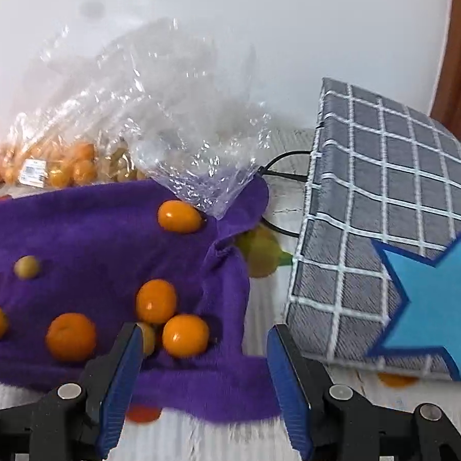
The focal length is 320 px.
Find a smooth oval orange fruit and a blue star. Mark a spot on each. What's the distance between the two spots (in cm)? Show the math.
Smooth oval orange fruit: at (157, 294), depth ≈ 23.4 cm
Blue star: at (447, 315), depth ≈ 19.8 cm
Gap across the image ≈ 23.4 cm
Depth gap = 23.4 - 19.8 = 3.6 cm
Distance = √(gap across the image² + depth gap²) = √(23.4² + 3.6²) = 23.7 cm
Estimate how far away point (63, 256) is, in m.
0.304
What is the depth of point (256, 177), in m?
0.302
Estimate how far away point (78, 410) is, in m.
0.070
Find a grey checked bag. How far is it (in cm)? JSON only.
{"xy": [390, 176], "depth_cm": 27.8}
